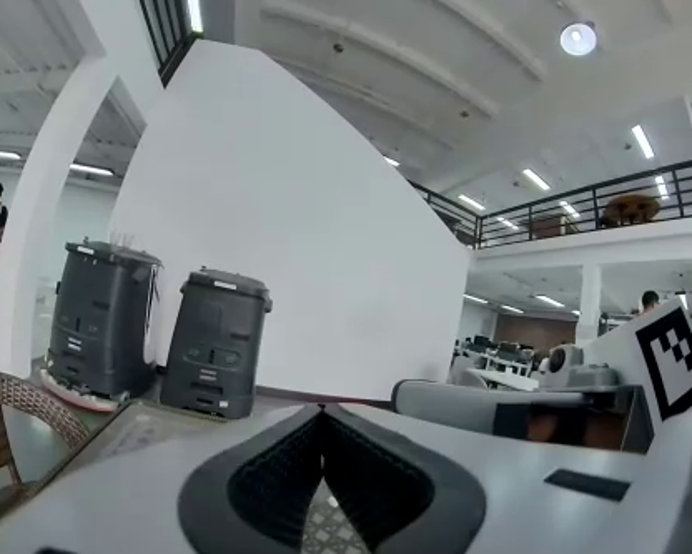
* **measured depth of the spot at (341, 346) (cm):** 235
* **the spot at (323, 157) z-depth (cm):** 234
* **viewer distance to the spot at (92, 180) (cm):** 293
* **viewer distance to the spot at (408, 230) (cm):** 268
